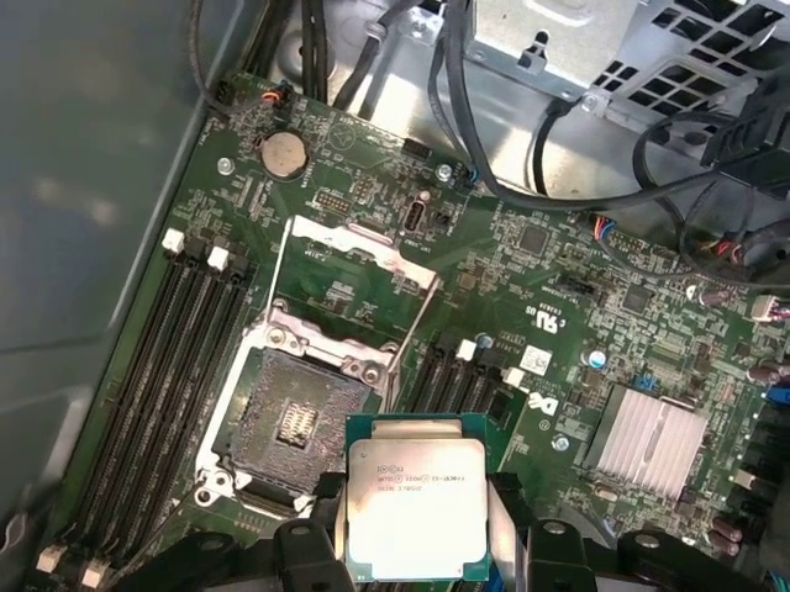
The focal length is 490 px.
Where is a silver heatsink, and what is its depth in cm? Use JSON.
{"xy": [648, 438], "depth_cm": 22.6}
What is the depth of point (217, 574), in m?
0.097
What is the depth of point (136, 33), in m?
0.158
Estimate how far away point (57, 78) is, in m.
0.133
